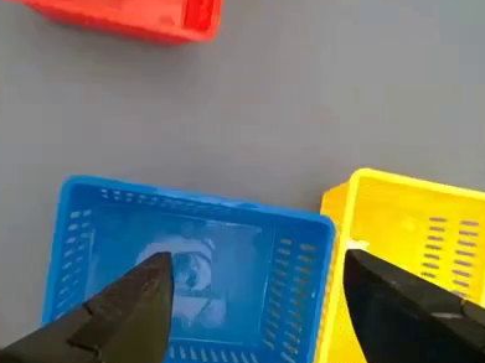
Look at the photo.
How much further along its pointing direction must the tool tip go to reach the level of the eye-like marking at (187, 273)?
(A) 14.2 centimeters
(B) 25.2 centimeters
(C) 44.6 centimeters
A
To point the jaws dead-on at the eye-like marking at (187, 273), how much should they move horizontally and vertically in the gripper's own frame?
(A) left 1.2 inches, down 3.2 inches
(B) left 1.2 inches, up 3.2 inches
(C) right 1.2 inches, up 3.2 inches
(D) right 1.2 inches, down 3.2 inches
A
